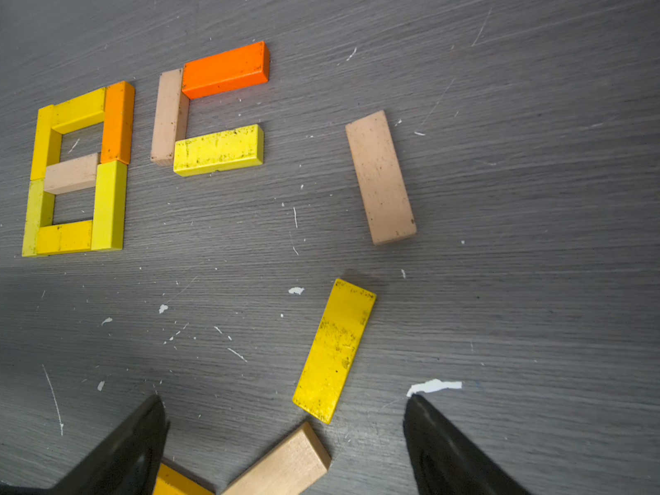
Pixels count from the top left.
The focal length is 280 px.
The scene depth at the yellow block near column 334, row 350 is 199mm.
The distance between the lens and pixel column 149, row 306 is 257mm.
The photo places pixel column 162, row 37 at a depth of 299mm.
